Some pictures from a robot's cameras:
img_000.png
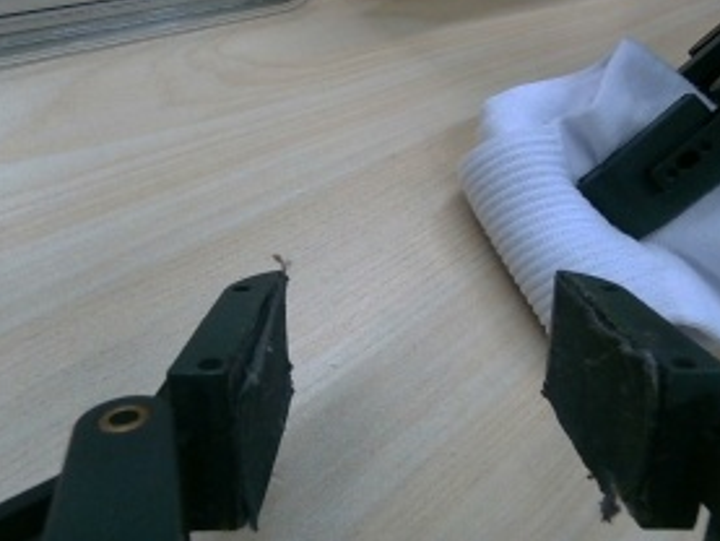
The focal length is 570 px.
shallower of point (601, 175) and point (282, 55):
point (601, 175)
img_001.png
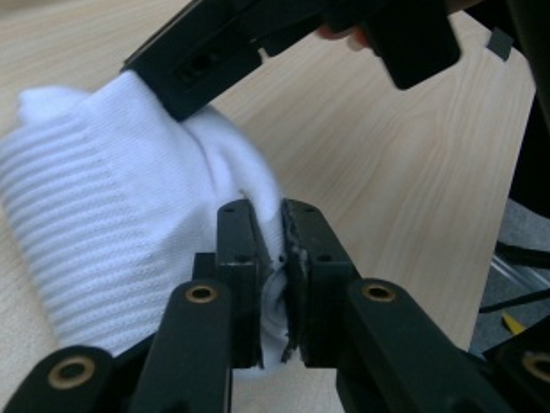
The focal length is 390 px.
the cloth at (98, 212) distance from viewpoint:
80 mm
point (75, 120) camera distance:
83 mm
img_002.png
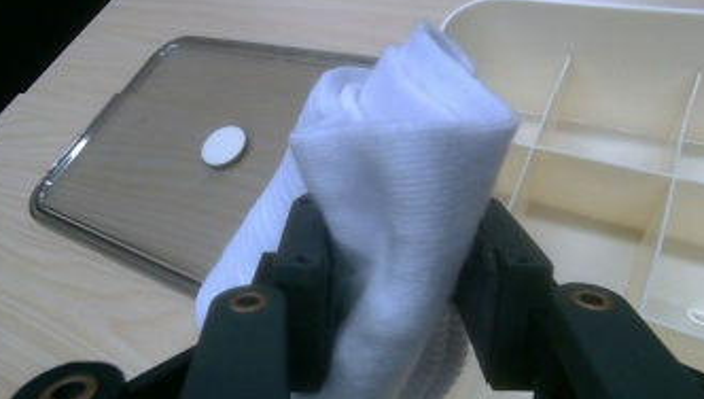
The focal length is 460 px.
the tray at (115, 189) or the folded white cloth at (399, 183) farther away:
the tray
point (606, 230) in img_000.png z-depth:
159 mm
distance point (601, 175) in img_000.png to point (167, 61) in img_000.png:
145 mm
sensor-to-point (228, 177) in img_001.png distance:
99 mm
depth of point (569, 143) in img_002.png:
265 mm
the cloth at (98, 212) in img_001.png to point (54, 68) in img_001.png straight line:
110 mm
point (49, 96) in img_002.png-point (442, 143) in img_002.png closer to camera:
point (442, 143) in img_002.png
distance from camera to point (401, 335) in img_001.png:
61 mm
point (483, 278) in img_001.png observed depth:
199 mm
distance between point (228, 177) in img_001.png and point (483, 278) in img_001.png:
156 mm
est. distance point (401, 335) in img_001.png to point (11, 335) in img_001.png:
105 mm
